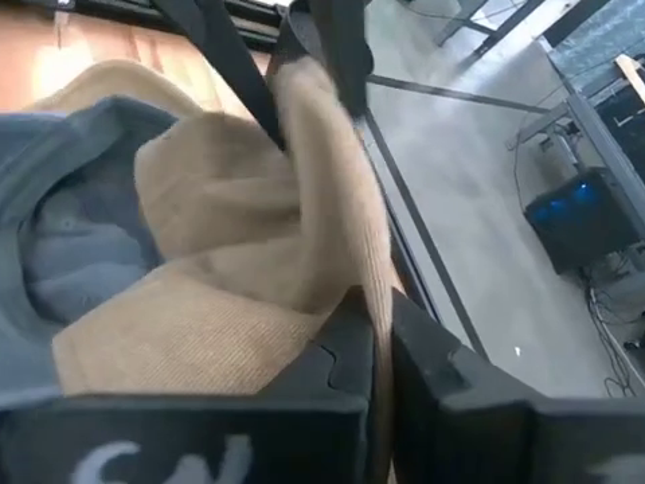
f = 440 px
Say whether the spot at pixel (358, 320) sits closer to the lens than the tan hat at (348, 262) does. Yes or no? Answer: yes
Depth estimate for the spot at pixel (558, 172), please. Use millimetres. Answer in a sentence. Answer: Measured from the camera, the spot at pixel (558, 172) is 3554 mm away.
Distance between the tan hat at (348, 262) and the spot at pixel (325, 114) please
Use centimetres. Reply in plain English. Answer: Straight-line distance, the tan hat at (348, 262) to the spot at pixel (325, 114): 3.8 cm.
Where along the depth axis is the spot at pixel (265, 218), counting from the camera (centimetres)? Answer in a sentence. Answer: The distance from the camera to the spot at pixel (265, 218) is 13.4 cm.
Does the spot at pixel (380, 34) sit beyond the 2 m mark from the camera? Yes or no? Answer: yes
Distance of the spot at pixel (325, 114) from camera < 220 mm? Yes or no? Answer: yes
